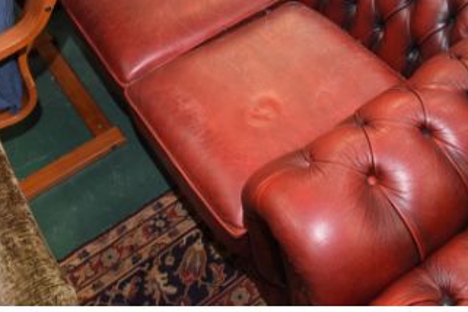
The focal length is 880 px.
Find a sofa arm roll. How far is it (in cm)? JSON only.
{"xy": [424, 156], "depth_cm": 153.3}
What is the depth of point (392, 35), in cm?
197.0
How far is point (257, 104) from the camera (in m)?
1.88
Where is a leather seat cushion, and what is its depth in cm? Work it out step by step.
Pixel: (252, 105)
Endpoints: (165, 161), (355, 41)
Size in the image = √((355 - 165)² + (161 - 41)²) = 225 px
Actual size ≈ 48.2 cm
Depth = focal length · actual size / size in the image = 880 · 48.2 / 225 = 188.5 cm
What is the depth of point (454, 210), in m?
1.53
